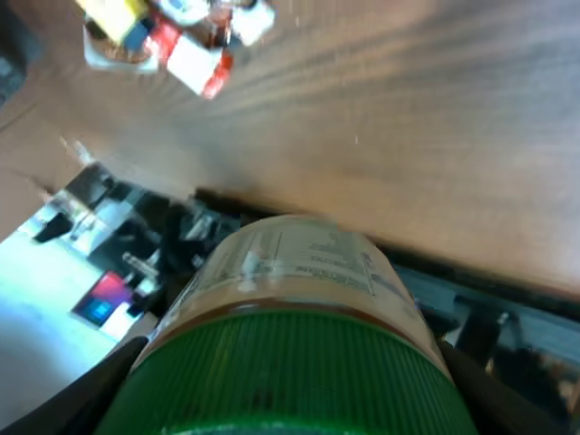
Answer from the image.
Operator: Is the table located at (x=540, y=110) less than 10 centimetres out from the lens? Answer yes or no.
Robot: no
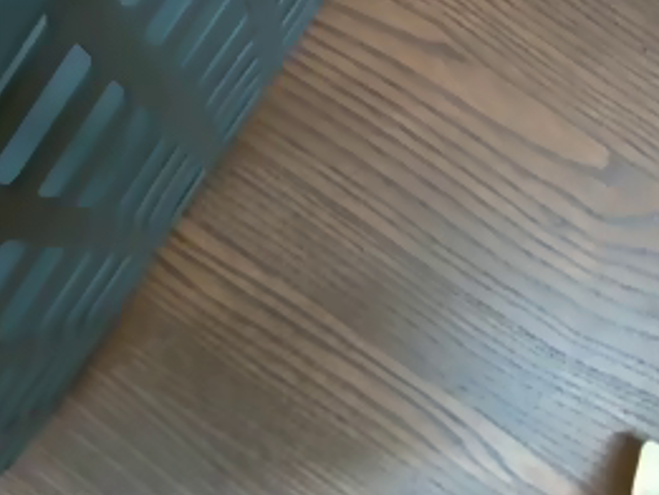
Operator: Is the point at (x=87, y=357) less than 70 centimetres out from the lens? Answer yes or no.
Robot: yes
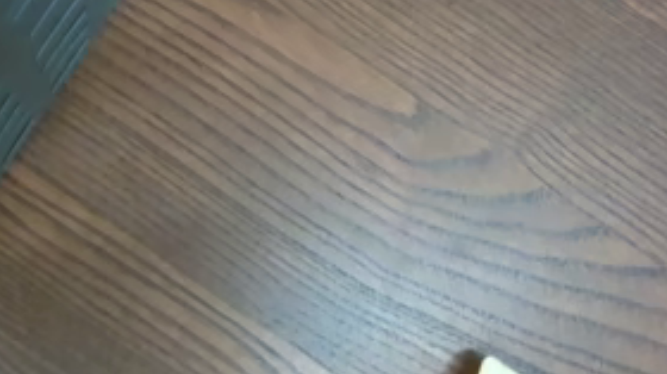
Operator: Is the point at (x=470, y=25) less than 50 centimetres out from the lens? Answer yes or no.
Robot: yes
